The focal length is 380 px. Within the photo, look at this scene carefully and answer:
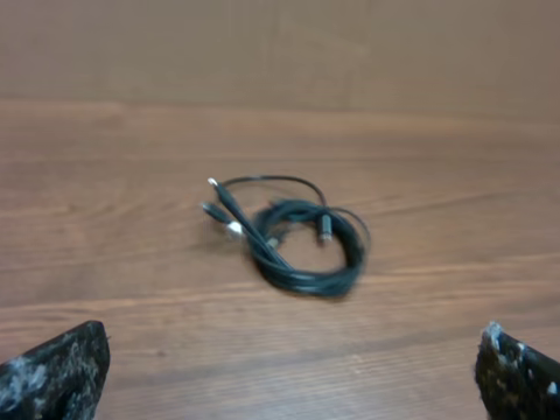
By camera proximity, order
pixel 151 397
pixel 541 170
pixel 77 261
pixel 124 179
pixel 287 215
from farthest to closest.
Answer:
pixel 541 170 → pixel 124 179 → pixel 287 215 → pixel 77 261 → pixel 151 397

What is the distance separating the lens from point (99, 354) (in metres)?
0.093

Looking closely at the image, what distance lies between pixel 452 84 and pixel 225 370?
654 millimetres

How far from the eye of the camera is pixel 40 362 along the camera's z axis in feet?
0.238

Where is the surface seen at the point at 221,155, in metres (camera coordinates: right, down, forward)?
(-0.075, -0.070, 0.494)

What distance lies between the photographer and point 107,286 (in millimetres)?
315

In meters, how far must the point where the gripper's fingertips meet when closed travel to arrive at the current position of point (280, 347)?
0.210

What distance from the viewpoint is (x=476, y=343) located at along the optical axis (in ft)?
1.039

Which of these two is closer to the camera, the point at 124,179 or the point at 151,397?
the point at 151,397

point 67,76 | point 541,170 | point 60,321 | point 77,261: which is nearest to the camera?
point 60,321

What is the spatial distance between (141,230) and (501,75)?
2.321 ft

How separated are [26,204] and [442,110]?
2.255ft

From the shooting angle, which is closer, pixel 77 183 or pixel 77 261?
pixel 77 261

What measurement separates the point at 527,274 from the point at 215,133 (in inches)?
16.73

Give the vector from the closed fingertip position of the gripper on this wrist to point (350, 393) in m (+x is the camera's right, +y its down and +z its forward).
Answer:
(0.047, 0.099, 0.175)

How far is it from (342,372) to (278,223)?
0.161m

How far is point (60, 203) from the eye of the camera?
1.262ft

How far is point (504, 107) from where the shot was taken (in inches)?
29.87

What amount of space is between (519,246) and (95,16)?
0.601 metres

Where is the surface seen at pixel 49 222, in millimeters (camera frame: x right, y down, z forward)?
(-215, 11, 363)

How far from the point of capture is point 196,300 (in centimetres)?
31.5

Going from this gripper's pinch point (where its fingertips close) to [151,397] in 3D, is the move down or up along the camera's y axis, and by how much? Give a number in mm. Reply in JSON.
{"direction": "down", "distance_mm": 89}

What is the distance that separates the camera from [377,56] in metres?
0.622

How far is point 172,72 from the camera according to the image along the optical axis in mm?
562

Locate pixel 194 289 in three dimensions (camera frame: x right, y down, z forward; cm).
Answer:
(-7.2, 6.7, 32.3)

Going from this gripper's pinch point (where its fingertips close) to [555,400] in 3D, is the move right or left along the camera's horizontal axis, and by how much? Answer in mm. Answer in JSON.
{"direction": "right", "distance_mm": 46}

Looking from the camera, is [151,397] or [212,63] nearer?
[151,397]
